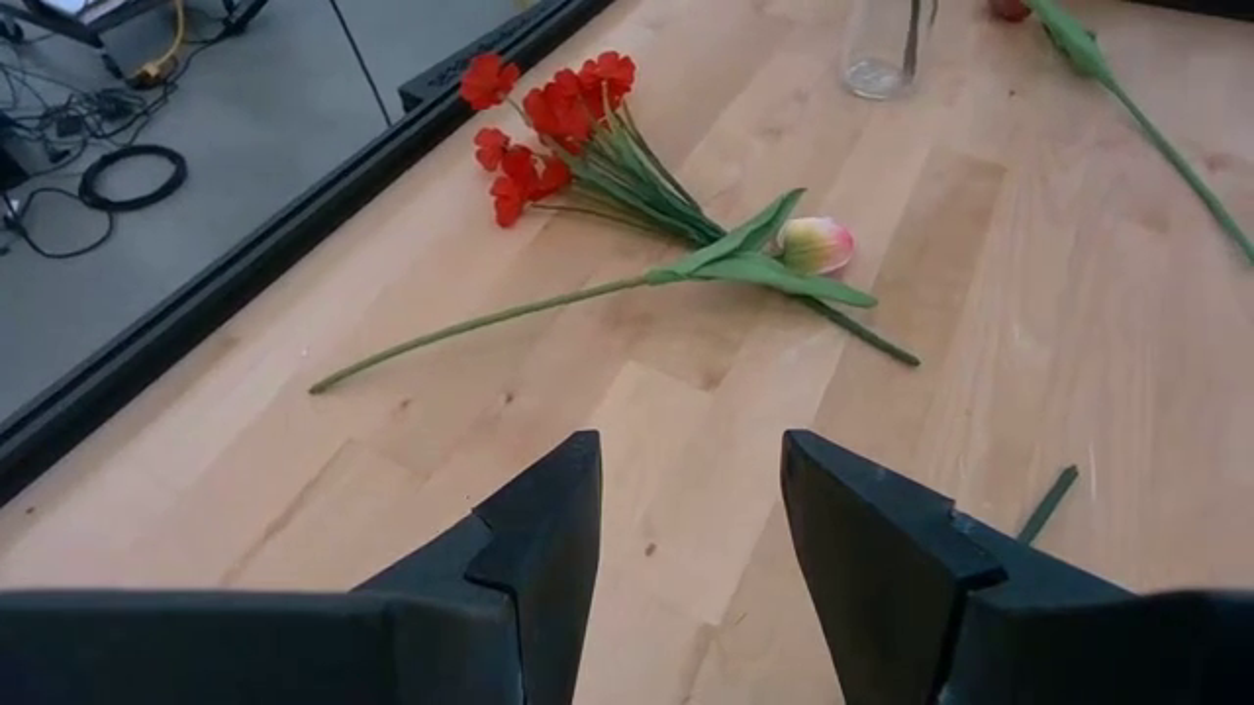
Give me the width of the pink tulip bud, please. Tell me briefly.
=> That'd be about 4 centimetres.
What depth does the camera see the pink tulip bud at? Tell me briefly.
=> 33 centimetres, roughly.
